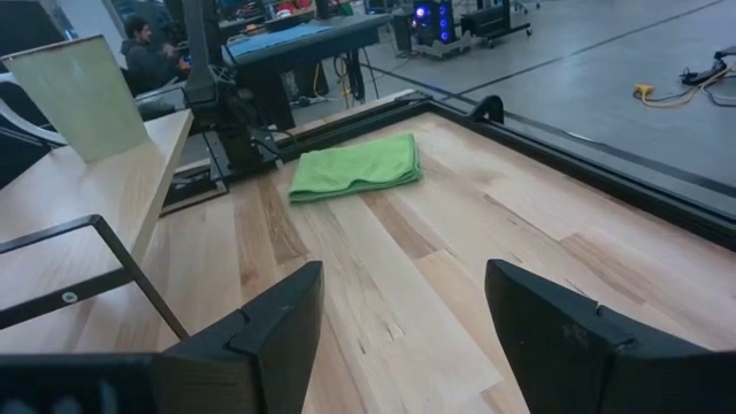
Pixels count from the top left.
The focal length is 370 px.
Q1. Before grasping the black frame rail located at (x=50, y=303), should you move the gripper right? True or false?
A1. false

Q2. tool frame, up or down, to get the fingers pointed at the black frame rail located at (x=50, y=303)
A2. down

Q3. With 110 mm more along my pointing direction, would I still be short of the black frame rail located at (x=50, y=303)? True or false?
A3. false

